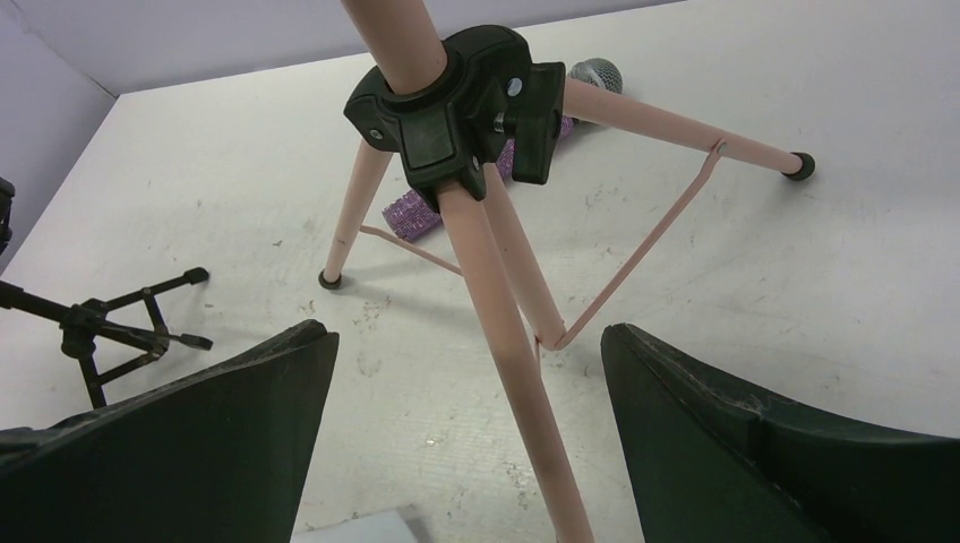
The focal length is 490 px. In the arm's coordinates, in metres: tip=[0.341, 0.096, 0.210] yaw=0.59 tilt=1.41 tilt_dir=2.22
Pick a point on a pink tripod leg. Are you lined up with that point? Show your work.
Pink tripod leg: pixel (368, 169)
Spot straight below the gripper: (484, 350)
Offset right in the picture ≈ -0.054 m
Offset up in the picture ≈ 0.092 m
Picture right, in the arm's axes = (cos(yaw), sin(yaw)) = (cos(0.59), sin(0.59)) = (0.831, 0.556)
Picture up, in the arm's axes = (-sin(yaw), cos(yaw)) = (-0.556, 0.831)
Move = offset right * picture right + offset up * picture up = -0.054 * (0.831, 0.556) + 0.092 * (-0.556, 0.831) = (-0.096, 0.046) m
Target = tip + move = (0.341, 0.096) + (-0.096, 0.046) = (0.245, 0.142) m
Distance to move = sqrt((-0.096)^2 + 0.046^2) = 0.106 m
Lined up (within 0.02 m)? 0.106 >= 0.02, so no
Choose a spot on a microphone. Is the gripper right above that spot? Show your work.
Microphone: pixel (411, 217)
Spot straight below the gripper: (484, 350)
Offset right in the picture ≈ -0.117 m
Offset up in the picture ≈ 0.192 m
Picture right, in the arm's axes = (cos(yaw), sin(yaw)) = (cos(0.59), sin(0.59)) = (0.831, 0.556)
Picture up, in the arm's axes = (-sin(yaw), cos(yaw)) = (-0.556, 0.831)
Move = offset right * picture right + offset up * picture up = -0.117 * (0.831, 0.556) + 0.192 * (-0.556, 0.831) = (-0.204, 0.094) m
Target = tip + move = (0.341, 0.096) + (-0.204, 0.094) = (0.137, 0.190) m
Distance to move = sqrt((-0.204)^2 + 0.094^2) = 0.225 m
Lined up (within 0.02 m)? 0.225 >= 0.02, so no
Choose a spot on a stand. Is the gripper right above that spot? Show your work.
Stand: pixel (82, 319)
Spot straight below the gripper: (484, 350)
Offset right in the picture ≈ -0.368 m
Offset up in the picture ≈ 0.101 m
Picture right, in the arm's axes = (cos(yaw), sin(yaw)) = (cos(0.59), sin(0.59)) = (0.831, 0.556)
Picture up, in the arm's axes = (-sin(yaw), cos(yaw)) = (-0.556, 0.831)
Move = offset right * picture right + offset up * picture up = -0.368 * (0.831, 0.556) + 0.101 * (-0.556, 0.831) = (-0.362, -0.121) m
Target = tip + move = (0.341, 0.096) + (-0.362, -0.121) = (-0.021, -0.025) m
Distance to move = sqrt((-0.362)^2 + (-0.121)^2) = 0.382 m
Lined up (within 0.02 m)? 0.382 >= 0.02, so no
